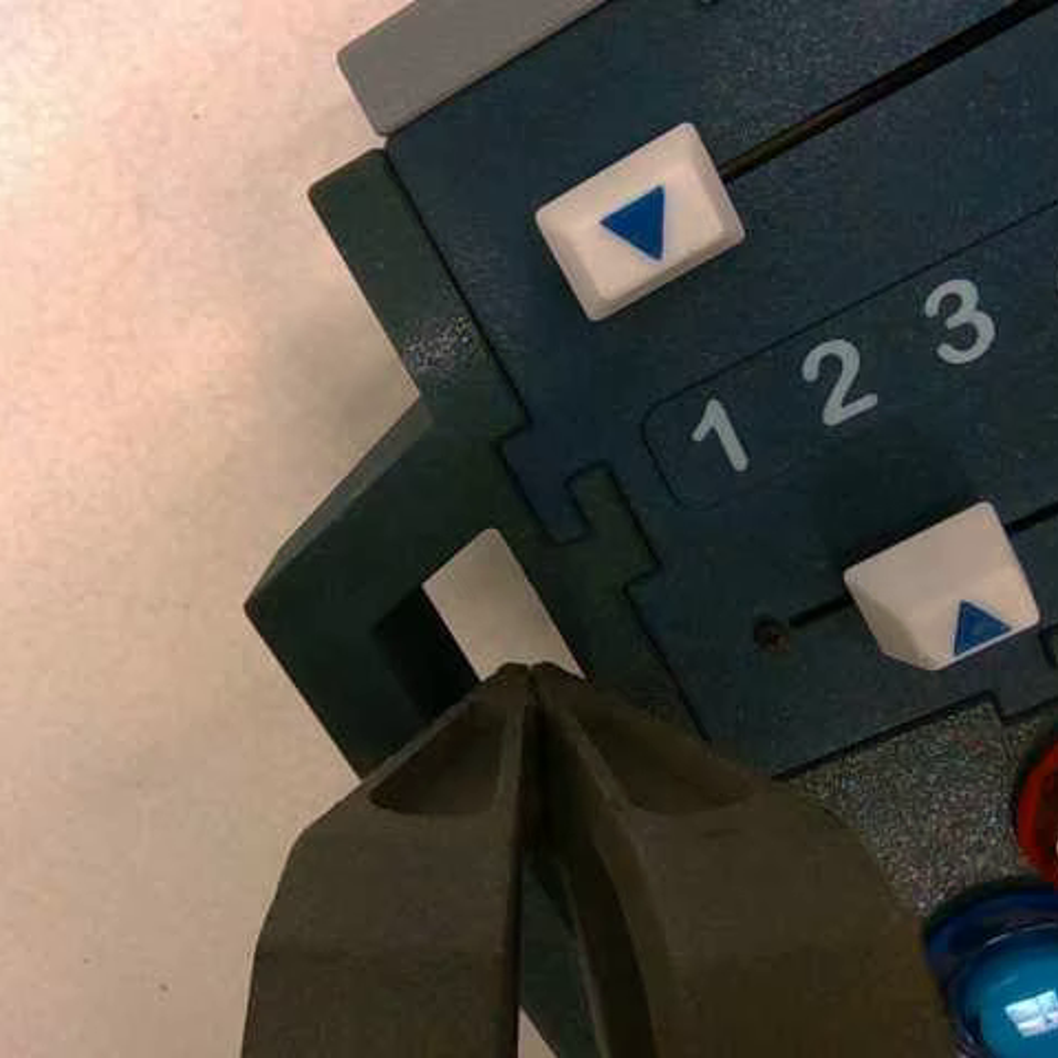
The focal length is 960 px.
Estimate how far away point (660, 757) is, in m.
0.100
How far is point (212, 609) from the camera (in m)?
0.227
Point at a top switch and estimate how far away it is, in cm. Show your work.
Location: (638, 225)
Edge pixels: (562, 266), (718, 179)
Size in the image = √((718 − 562)² + (266 − 179)²) = 179 px
True size ≈ 1.7 cm
Distance = focal length × true size / size in the image = 960 × 1.7 / 179 = 9.1 cm
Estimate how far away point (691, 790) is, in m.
0.092
